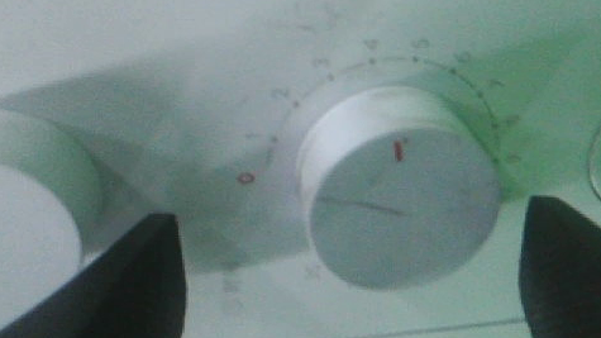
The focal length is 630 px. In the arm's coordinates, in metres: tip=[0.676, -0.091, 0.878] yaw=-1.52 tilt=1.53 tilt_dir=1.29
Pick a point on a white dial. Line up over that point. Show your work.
White dial: at (399, 187)
Going straight down, the gripper lands at: (362, 251)
Error right in the picture ≈ 0.011 m
Error up in the picture ≈ 0.013 m
Picture right, in the arm's axes = (cos(yaw), sin(yaw)) = (cos(-1.52), sin(-1.52)) = (0.051, -0.999)
Picture up, in the arm's axes = (-sin(yaw), cos(yaw)) = (0.999, 0.051)
Move = error right × picture right + error up × picture up = 0.011 × (0.051, -0.999) + 0.013 × (0.999, 0.051) = (0.014, -0.010) m
Target = tip + move = (0.676, -0.091) + (0.014, -0.010) = (0.690, -0.101) m
Length of the move = √(0.014² + (-0.010)²) = 0.017 m
Lined up already (within 0.02 m)? 0.017 < 0.02, so yes
